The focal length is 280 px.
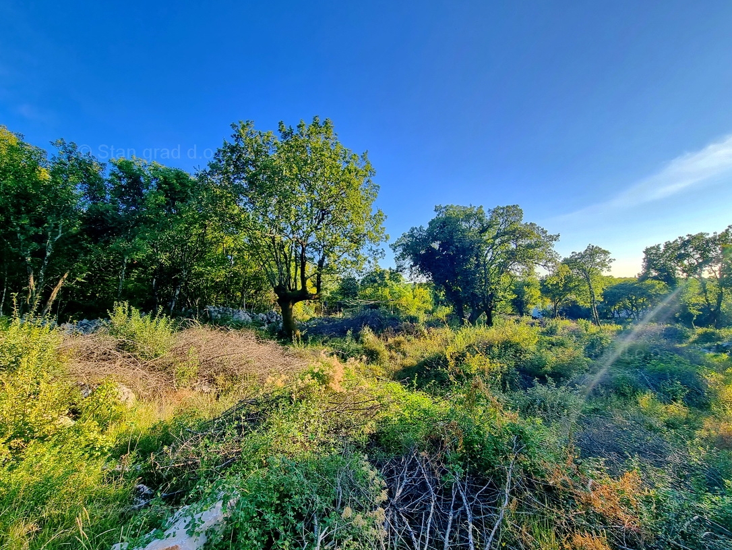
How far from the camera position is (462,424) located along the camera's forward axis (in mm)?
3169

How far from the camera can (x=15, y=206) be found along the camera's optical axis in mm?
8247

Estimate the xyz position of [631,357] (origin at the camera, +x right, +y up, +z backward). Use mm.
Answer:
(7586, -2384, -8141)

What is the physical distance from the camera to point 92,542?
1.76 m

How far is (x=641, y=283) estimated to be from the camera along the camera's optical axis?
30370 millimetres

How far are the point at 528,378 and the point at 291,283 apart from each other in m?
9.24

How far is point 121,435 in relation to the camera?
3183 millimetres

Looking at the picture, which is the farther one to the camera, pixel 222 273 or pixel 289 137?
pixel 222 273

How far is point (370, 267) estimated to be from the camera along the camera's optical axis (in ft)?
38.6

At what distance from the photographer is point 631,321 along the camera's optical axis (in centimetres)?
2059

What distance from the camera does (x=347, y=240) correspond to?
432 inches

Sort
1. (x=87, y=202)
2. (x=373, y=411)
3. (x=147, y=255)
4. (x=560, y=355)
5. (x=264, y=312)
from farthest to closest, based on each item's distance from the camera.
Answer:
(x=264, y=312), (x=147, y=255), (x=87, y=202), (x=560, y=355), (x=373, y=411)

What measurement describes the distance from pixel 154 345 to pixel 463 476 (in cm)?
616

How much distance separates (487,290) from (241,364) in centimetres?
1544

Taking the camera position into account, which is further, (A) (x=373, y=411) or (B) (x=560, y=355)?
(B) (x=560, y=355)

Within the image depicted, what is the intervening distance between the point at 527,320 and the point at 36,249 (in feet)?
71.6

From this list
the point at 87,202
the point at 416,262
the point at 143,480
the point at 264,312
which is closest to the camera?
the point at 143,480

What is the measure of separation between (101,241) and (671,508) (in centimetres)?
1466

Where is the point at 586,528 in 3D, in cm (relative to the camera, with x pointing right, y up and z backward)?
(171, -197, -214)

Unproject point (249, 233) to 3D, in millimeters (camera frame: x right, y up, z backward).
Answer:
(-4440, 1536, -10367)

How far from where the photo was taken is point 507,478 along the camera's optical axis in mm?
2556

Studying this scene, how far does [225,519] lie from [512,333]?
960cm

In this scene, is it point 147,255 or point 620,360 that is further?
point 147,255
